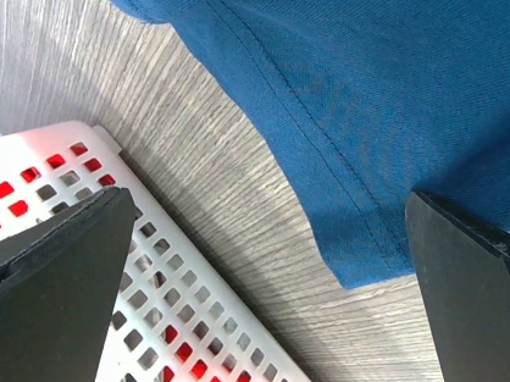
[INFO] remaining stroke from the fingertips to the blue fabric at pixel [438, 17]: 0.4 in
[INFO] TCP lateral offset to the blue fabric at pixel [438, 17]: Right by 1.6 in
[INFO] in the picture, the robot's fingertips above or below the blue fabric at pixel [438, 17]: Below
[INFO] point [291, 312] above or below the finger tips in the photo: Below
